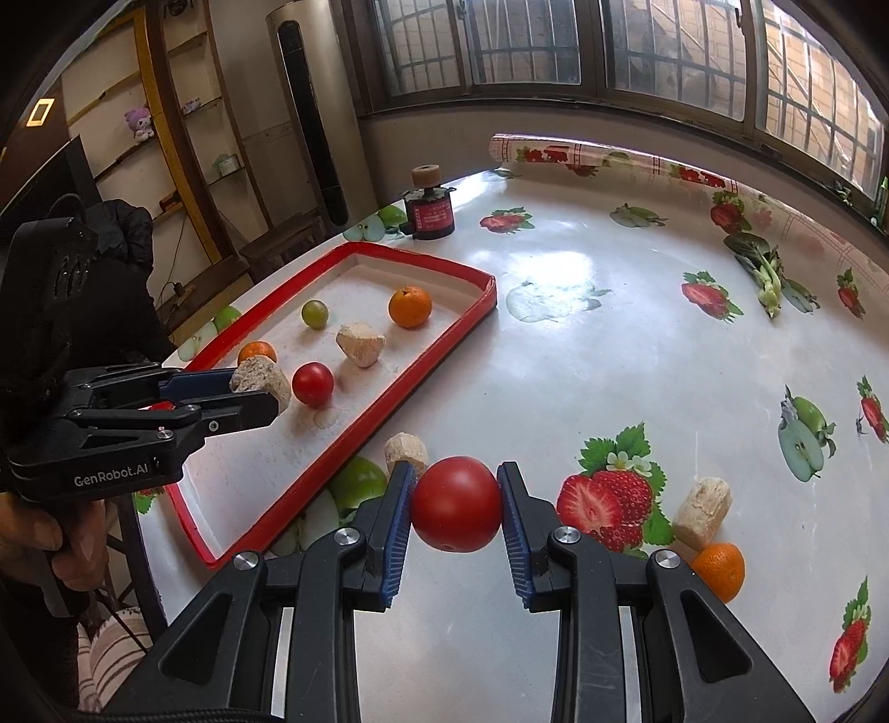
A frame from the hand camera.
[request] Before I pick it up, is the orange at x=409, y=305 wider than 0.015 meters?
[reply] Yes.
[request] Work out how far the green grape at x=316, y=315 is from the camera's viewpoint.
[reply] 0.290 meters.
[request] What's the depth to the green fruit at x=359, y=480?
[reply] 0.200 meters.
[request] Tell me the distance from the viewpoint to the red tomato at x=455, y=503.
[reply] 0.095 meters.
